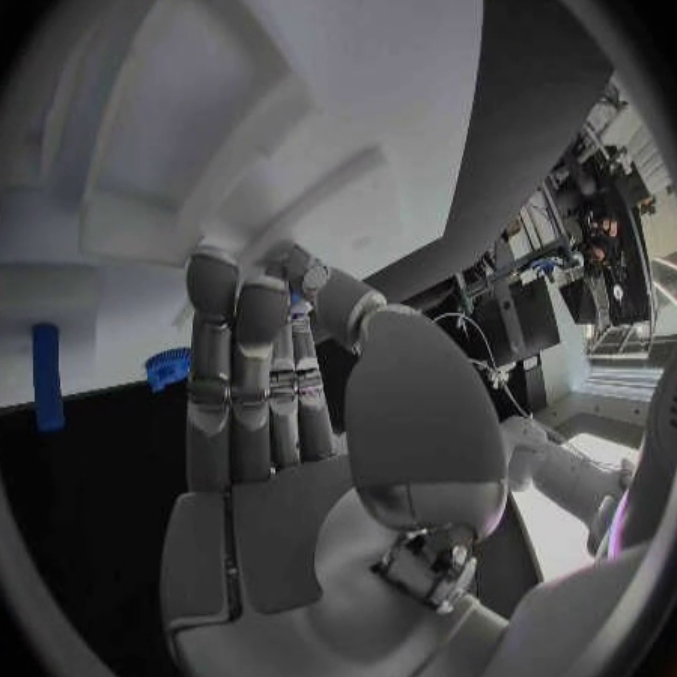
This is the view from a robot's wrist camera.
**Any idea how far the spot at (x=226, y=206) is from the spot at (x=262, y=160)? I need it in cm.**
2.3 centimetres

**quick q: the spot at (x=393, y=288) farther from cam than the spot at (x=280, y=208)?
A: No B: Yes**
B

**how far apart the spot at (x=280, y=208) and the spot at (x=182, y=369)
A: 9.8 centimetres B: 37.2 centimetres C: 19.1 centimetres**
C

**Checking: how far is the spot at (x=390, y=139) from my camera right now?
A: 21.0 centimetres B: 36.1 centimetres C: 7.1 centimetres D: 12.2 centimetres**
C

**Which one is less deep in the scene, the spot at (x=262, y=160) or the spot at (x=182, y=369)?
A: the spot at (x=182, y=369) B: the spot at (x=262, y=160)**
B

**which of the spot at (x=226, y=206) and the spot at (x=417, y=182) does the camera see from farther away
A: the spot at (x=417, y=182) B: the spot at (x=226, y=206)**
A

